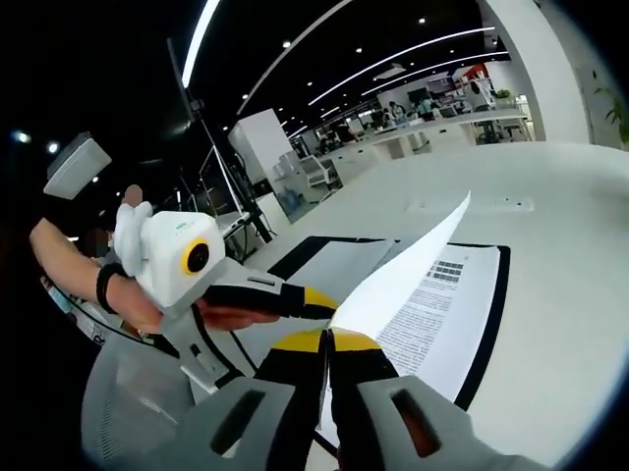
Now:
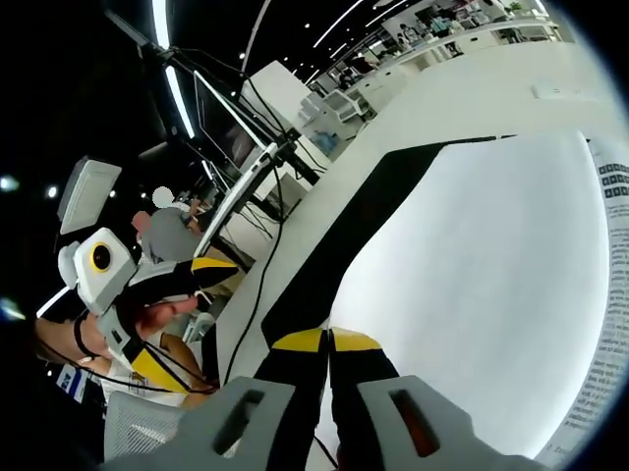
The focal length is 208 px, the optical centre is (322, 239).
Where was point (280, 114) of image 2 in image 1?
[259, 162]
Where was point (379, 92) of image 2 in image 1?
[349, 167]
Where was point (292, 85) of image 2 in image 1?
[277, 138]
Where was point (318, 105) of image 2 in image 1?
[294, 165]
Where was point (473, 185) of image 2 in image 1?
[327, 262]
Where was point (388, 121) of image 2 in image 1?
[323, 212]
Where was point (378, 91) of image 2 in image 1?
[348, 166]
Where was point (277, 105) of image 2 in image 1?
[259, 153]
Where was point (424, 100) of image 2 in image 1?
[350, 201]
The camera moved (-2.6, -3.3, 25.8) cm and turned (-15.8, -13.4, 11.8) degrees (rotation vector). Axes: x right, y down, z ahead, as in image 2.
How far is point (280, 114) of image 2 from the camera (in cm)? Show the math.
Match in image 1: (259, 162)
Lens distortion: too large to triangulate
Estimated depth ≈ 355.7 cm
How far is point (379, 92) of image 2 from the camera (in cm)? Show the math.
Match in image 1: (349, 167)
Lens distortion: too large to triangulate
Estimated depth ≈ 205.8 cm
